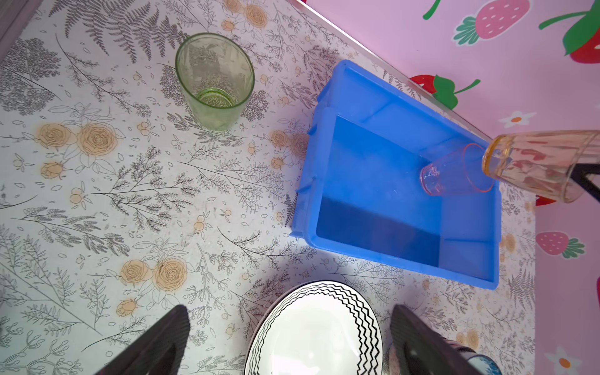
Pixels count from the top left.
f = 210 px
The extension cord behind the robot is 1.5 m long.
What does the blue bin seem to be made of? It seems to be made of plastic.
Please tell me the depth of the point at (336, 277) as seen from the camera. 35.8 cm
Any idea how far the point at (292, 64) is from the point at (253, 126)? 13.7 cm
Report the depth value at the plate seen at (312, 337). 31.5 cm
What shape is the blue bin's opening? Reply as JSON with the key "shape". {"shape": "rectangular"}
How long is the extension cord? 1.5 m
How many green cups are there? There is one green cup.
